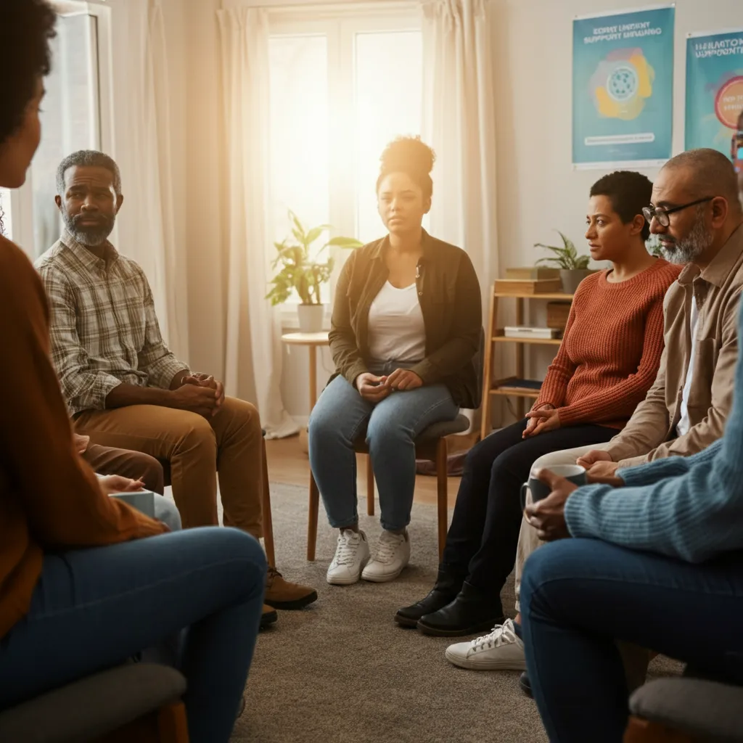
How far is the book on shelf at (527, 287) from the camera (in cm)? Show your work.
Edges: (493, 287), (561, 285)
True size ≈ 33.2 cm
Size in the image = √((561 − 493)² + (287 − 285)²) = 68 px
Focal length ≈ 930 px
Depth = focal length × true size / size in the image = 930 × 33.2 / 68 = 454.1 cm
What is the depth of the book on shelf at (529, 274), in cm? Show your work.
Edges: (505, 273), (559, 273)
True size ≈ 26.3 cm
Size in the image = 559 − 505 = 54 px
Depth = focal length × true size / size in the image = 930 × 26.3 / 54 = 452.9 cm
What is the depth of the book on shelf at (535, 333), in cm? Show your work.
Edges: (503, 331), (559, 333)
True size ≈ 27.2 cm
Size in the image = √((559 − 503)² + (333 − 331)²) = 56 px
Depth = focal length × true size / size in the image = 930 × 27.2 / 56 = 451.7 cm
